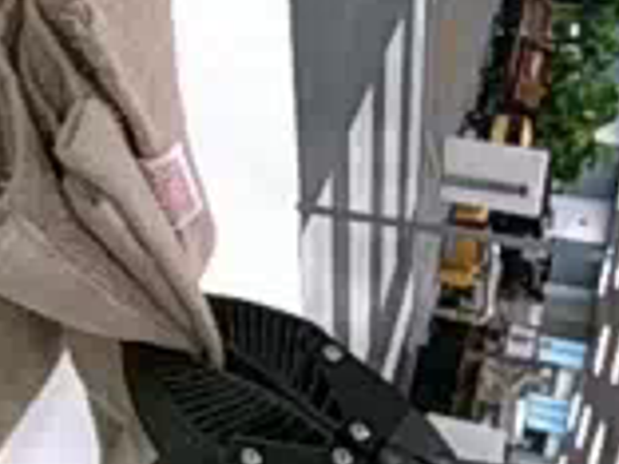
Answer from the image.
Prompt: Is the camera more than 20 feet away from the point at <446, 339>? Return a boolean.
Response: True

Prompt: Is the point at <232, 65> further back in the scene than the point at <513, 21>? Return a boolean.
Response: False

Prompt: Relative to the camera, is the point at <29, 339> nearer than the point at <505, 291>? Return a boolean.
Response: True

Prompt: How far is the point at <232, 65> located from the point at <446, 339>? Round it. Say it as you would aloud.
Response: Twenty-nine feet

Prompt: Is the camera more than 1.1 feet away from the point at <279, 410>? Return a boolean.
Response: False

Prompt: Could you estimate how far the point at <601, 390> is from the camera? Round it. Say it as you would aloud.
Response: Thirty-two feet

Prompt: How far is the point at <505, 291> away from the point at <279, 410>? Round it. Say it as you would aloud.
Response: Thirty-one feet

